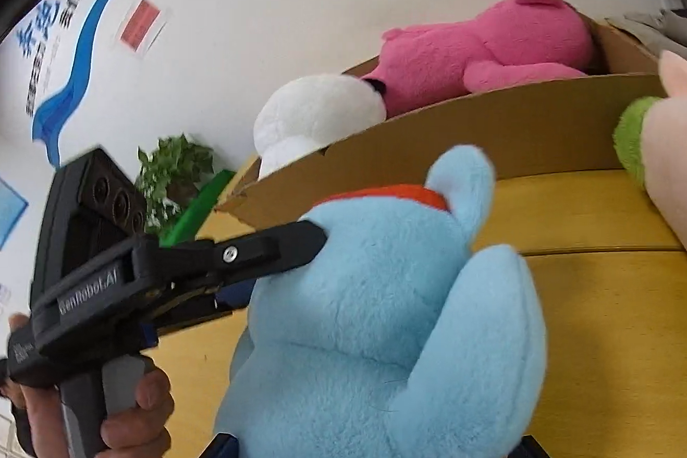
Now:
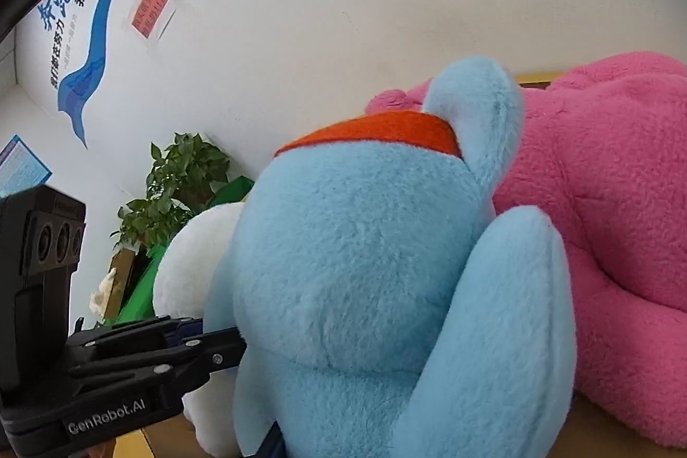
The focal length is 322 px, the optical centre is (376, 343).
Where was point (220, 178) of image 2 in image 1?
[207, 170]
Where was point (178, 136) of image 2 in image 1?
[161, 141]
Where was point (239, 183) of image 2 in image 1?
[222, 176]
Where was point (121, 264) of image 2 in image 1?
hidden
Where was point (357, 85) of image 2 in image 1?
[329, 69]
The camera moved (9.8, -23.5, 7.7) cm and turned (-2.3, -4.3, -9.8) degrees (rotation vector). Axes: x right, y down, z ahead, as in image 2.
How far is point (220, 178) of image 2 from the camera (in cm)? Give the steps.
Same point in image 1: (207, 170)
Lens distortion: too large to triangulate
Depth by eye ≈ 99.2 cm
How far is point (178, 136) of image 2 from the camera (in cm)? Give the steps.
Same point in image 1: (161, 141)
Lens distortion: too large to triangulate
Depth by eye ≈ 89.8 cm
